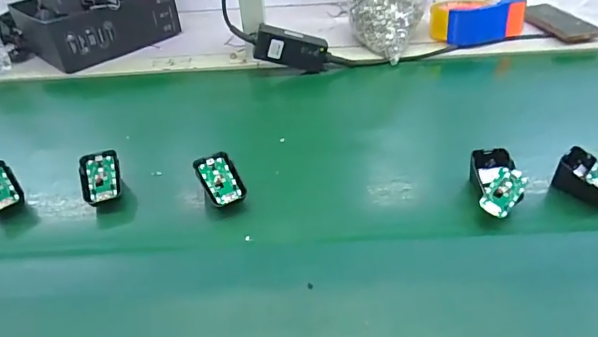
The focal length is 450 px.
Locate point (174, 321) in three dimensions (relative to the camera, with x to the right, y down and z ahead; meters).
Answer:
(-0.112, 0.138, 0.409)

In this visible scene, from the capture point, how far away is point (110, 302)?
1.395ft

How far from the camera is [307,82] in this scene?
30.35 inches

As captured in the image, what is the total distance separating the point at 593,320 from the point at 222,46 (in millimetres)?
702

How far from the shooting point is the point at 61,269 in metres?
0.46

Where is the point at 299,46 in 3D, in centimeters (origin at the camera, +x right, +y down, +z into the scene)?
(0.2, -19.7, 72.8)

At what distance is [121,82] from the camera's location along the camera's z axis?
81.6 centimetres

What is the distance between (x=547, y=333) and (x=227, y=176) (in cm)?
35.3

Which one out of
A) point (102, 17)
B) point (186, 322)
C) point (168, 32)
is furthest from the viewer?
point (168, 32)

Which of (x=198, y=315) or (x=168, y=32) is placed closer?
(x=198, y=315)

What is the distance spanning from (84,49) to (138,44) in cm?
10.1

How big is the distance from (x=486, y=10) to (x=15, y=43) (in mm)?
856

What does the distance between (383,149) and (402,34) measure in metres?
0.20

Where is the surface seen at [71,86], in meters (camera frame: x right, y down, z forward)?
(-0.407, -0.146, 0.809)

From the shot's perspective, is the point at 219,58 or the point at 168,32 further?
the point at 168,32

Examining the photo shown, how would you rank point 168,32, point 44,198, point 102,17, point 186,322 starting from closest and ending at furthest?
point 186,322 < point 44,198 < point 102,17 < point 168,32

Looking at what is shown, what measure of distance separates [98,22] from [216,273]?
559 mm

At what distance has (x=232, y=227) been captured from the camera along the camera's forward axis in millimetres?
500

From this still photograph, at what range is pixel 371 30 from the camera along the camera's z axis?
0.78 meters

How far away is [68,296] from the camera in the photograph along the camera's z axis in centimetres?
43.2

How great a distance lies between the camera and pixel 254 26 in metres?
0.75

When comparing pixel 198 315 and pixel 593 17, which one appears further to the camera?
pixel 593 17

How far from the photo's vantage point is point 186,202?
54.1 centimetres
